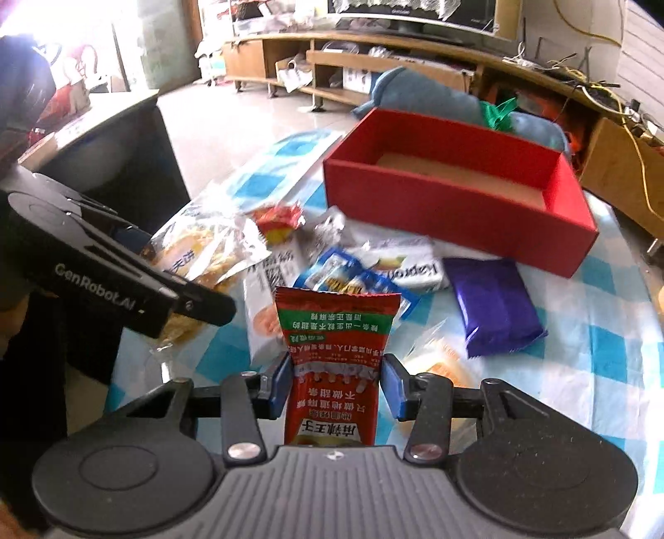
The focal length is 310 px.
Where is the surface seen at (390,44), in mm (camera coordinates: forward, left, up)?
(785, -187, 824)

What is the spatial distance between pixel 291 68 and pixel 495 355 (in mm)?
1502

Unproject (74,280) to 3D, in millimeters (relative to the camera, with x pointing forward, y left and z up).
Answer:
(72, 83, 3)

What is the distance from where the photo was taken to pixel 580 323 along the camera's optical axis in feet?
0.757

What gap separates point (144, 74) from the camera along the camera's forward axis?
70.23 inches

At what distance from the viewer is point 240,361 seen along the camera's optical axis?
239 millimetres

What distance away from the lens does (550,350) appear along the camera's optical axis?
220 millimetres

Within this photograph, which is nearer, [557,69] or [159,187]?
[159,187]

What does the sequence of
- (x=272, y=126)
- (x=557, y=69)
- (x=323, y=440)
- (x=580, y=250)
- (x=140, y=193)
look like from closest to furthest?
(x=323, y=440)
(x=580, y=250)
(x=140, y=193)
(x=557, y=69)
(x=272, y=126)

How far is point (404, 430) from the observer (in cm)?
19.6

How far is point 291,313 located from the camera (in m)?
0.128

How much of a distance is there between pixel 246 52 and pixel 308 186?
1.524m

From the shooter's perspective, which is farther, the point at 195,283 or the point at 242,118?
the point at 242,118

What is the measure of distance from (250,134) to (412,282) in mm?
1158

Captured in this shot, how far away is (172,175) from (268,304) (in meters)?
0.341

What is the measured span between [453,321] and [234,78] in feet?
6.297

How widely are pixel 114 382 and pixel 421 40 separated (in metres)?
1.249

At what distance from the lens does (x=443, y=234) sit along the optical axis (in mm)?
297

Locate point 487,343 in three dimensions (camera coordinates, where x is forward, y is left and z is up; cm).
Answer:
(21.9, -11.9, -4.2)

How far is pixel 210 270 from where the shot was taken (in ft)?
0.490

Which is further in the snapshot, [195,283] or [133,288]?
[195,283]

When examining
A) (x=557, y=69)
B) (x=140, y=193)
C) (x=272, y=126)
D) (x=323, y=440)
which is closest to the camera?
(x=323, y=440)

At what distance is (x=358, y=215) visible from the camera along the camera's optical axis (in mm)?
321
